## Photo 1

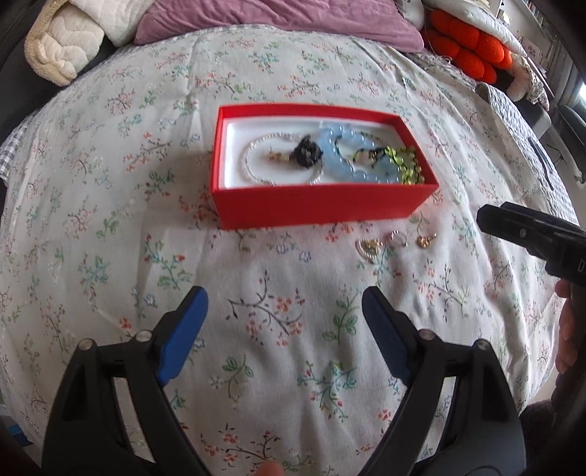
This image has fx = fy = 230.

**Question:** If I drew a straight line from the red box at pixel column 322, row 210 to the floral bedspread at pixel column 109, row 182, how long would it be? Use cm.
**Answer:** 22.0

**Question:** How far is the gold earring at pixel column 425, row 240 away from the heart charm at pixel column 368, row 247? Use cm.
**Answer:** 6.6

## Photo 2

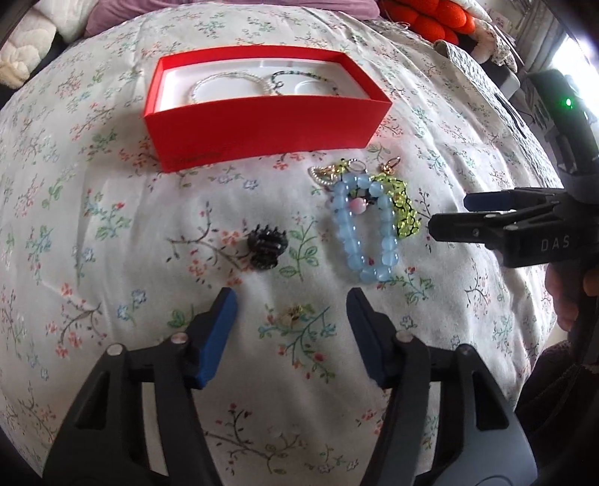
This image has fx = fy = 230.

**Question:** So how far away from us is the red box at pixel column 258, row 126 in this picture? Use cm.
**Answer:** 14.2

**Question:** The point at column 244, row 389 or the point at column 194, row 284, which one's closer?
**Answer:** point at column 244, row 389

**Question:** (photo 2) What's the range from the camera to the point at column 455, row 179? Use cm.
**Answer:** 20.7

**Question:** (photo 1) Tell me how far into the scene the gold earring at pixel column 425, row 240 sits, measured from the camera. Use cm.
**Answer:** 18.8

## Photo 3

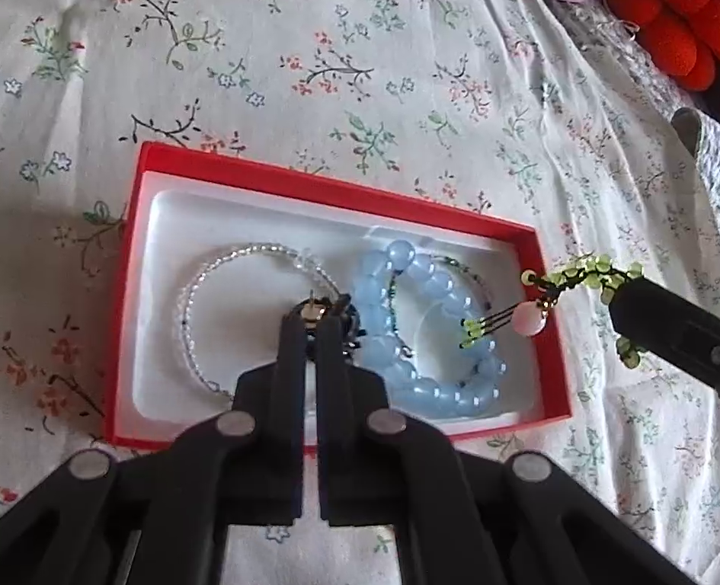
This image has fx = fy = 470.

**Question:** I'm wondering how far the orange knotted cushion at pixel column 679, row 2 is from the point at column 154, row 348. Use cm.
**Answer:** 92.4

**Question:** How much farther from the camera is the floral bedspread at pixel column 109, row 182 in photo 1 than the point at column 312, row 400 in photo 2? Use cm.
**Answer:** 8.1

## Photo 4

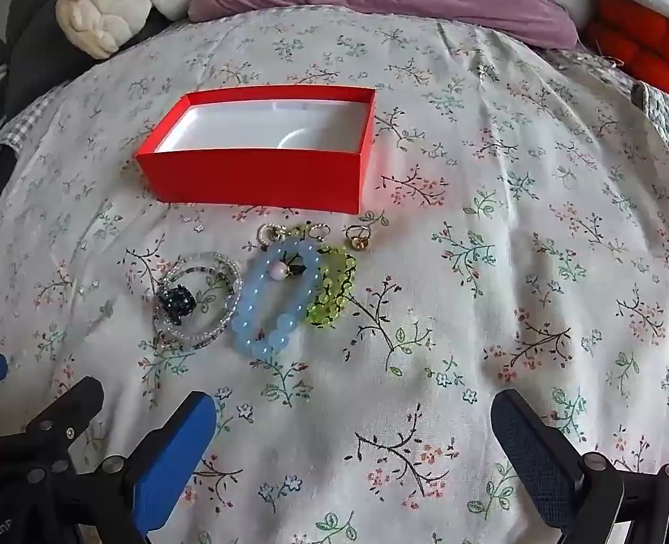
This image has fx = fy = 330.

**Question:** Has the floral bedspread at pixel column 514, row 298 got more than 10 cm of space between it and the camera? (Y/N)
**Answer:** Y

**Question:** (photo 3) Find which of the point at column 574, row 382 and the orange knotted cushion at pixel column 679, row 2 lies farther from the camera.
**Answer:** orange knotted cushion at pixel column 679, row 2

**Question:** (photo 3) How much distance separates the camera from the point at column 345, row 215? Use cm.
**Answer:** 17.7

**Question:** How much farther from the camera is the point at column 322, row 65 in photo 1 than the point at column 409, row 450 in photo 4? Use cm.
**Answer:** 14.1

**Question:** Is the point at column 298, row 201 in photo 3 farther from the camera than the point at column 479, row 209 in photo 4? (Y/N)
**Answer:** N

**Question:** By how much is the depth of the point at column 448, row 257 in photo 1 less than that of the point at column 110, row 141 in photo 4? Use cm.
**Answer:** 14.2

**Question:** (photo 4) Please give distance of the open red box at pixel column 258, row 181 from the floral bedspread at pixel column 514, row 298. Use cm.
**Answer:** 19.5

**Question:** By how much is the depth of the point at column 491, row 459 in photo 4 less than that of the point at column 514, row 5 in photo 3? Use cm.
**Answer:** 24.1

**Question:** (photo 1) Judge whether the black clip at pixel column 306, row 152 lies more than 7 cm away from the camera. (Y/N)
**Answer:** Y

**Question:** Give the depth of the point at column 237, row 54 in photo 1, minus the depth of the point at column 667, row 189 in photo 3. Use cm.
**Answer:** -16.3

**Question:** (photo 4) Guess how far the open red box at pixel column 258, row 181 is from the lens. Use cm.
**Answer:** 22.6

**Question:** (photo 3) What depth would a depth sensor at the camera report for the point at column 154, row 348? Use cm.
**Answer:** 13.2

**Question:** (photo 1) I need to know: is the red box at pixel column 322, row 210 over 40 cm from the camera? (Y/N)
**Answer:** N

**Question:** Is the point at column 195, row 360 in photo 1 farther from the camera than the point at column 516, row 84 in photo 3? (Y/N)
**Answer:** N

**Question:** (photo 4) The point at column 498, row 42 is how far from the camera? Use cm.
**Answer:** 36.5

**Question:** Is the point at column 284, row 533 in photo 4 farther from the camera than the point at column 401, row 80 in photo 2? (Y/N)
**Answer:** N

